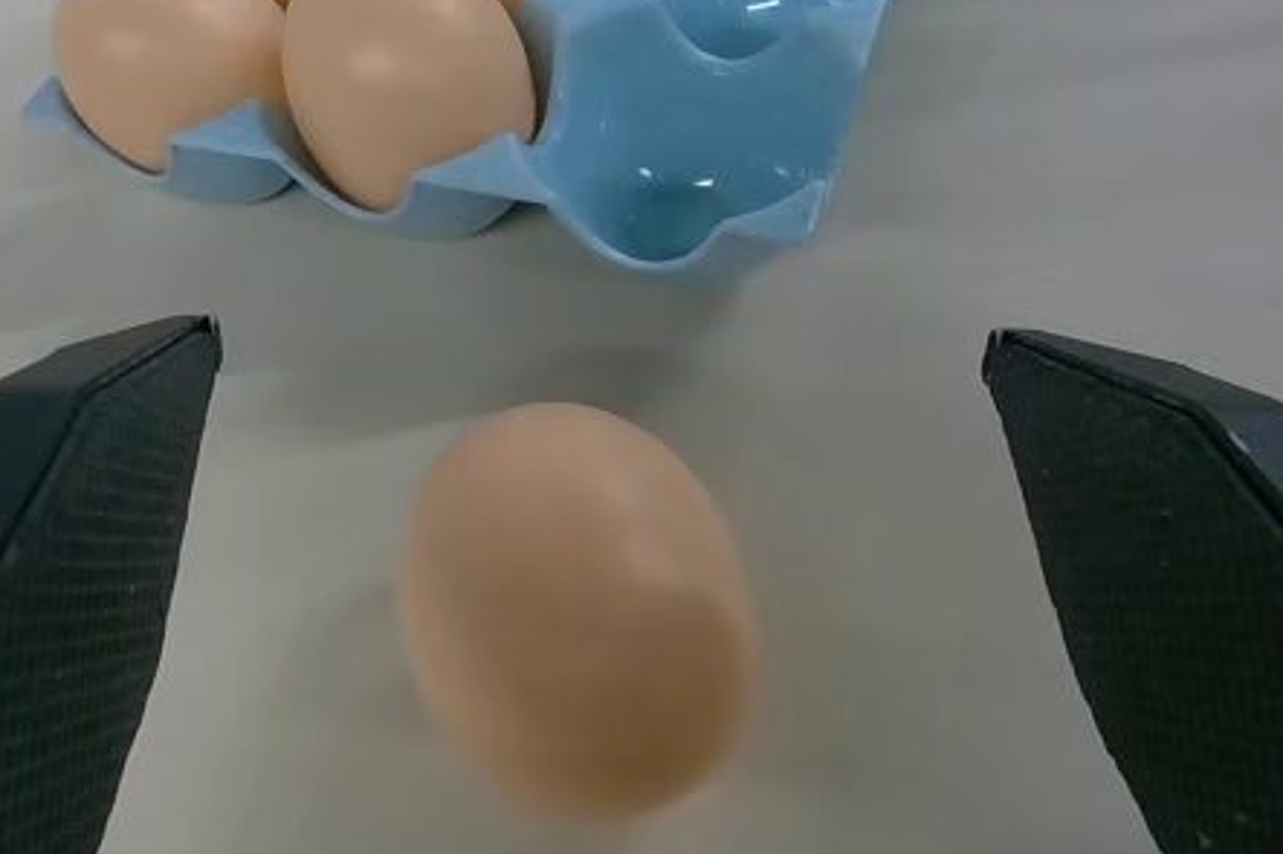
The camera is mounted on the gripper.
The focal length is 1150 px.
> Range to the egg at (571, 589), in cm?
I'd say 11.6 centimeters.
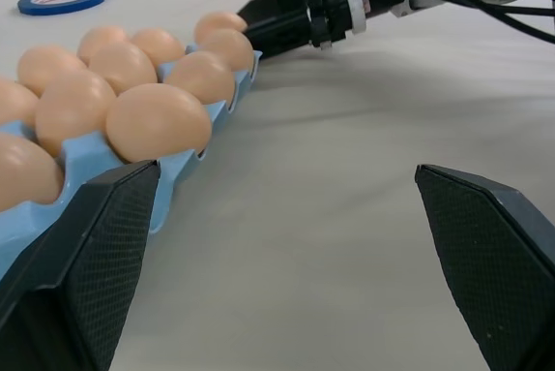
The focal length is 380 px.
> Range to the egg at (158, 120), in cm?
I'd say 18.0 centimeters.
